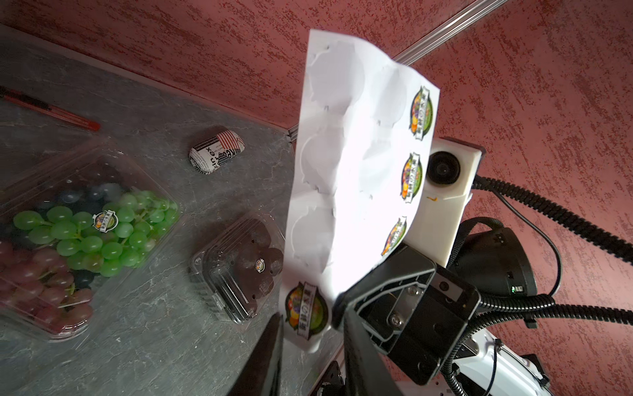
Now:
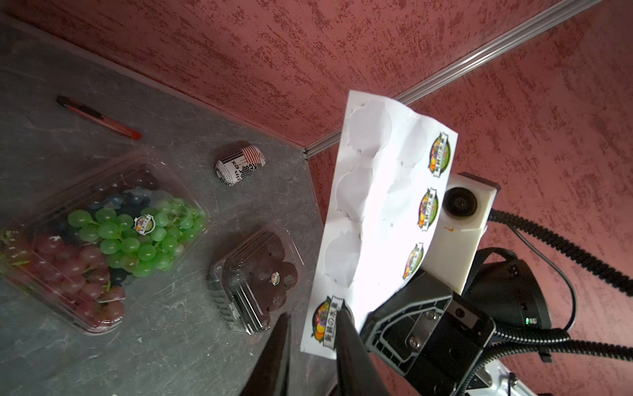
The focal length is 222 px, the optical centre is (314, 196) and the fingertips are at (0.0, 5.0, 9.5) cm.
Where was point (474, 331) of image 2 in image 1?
[459, 304]
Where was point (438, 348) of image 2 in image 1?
[422, 324]
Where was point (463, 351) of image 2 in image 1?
[447, 325]
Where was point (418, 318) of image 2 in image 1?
[400, 294]
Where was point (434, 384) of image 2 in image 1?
[418, 361]
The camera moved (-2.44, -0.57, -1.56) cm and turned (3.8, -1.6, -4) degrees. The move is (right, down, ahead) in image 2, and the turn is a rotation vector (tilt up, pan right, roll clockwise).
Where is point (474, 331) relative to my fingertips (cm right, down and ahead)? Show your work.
In image 1: (459, 304)
Lens distortion: small
Without the rotation = (459, 304) rotated by (-3.8, 1.6, 4) degrees = (465, 336)
Parallax in x = 465 - 474 = -9 px, too small to triangulate
Estimated depth: about 15.3 cm
Right of the camera: about 11.1 cm
Down from the camera: about 8.7 cm
From the fingertips = (right, down, depth) - fingertips = (11.1, 8.7, 15.3) - (0.0, 5.0, 9.5) = (11.1, 3.7, 5.8) cm
Would closing now pinch that exact spot? no
